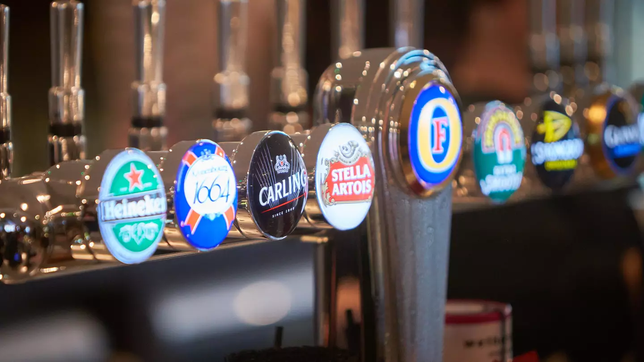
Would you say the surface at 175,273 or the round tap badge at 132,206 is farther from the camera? the surface at 175,273
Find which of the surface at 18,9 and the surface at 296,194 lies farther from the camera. the surface at 18,9
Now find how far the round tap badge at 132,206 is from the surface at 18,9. about 42.4 cm
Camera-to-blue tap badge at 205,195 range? about 89.3 cm
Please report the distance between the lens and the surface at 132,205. about 84.4 cm
